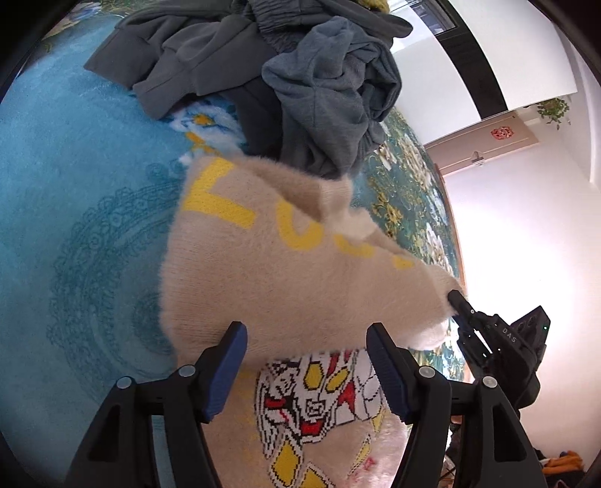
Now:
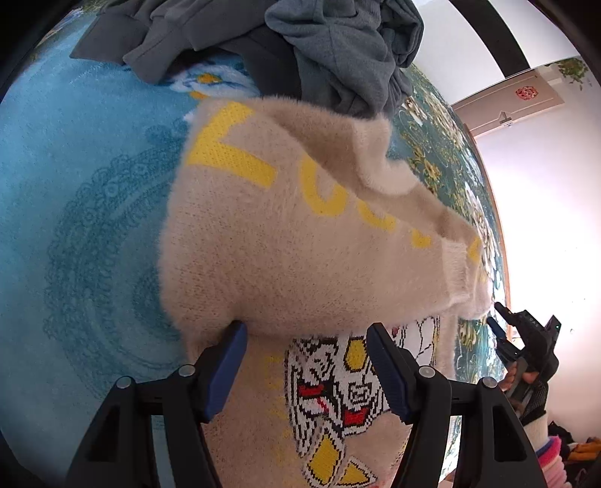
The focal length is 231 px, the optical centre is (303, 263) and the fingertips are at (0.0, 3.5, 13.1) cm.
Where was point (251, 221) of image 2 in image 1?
[236, 256]
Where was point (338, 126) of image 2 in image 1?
[307, 186]
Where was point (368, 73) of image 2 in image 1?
[341, 138]
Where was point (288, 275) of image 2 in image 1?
[266, 299]
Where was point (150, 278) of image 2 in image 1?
[148, 302]
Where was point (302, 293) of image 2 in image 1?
[279, 314]
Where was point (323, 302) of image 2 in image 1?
[298, 322]
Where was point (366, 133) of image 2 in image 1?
[331, 193]
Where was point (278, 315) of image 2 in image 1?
[257, 333]
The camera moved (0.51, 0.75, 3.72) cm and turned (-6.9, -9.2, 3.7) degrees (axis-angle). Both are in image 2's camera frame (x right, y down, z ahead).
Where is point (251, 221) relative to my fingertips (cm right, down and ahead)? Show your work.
Match in image 1: (236, 256)
Lens distortion: small
Without the rotation = (236, 256) rotated by (6.9, 9.2, -3.7) degrees = (273, 232)
Disparity in x = 273 - 251 = 22 px
Pixels from centre = 273 - 303 = -30 px
Depth = (focal length · move right - pixels from centre · move ahead) / disparity = (231 · 0.51 - (-30) · 3.72) / 22 = (117.81 - (-111.6)) / 22 = 229.41 / 22 = 10.4 cm
Right of the camera = (x - centre x) · depth / focal length = (251 - 303) · 10.4 / 231 = -2.3 cm
Down from the camera = (y - centre y) · depth / focal length = (221 - 263) · 10.4 / 231 = -1.9 cm
Offset = (right, down, depth) - fingertips = (-2.3, -1.9, 10.4) - (0.0, 3.5, 13.1) = (-2.3, -5.4, -2.7) cm
Between the fingers? no
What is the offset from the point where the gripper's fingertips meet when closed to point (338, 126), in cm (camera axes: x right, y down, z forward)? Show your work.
Match in image 1: (307, 186)
Lens distortion: too large to triangulate
Estimated depth ≈ 13.9 cm
Right of the camera ≈ 2.5 cm
Down from the camera ≈ -9.5 cm
Offset = (right, down, depth) - fingertips = (2.5, -9.5, 13.9) - (0.0, 3.5, 13.1) = (2.5, -13.0, 0.8) cm
Between the fingers? no
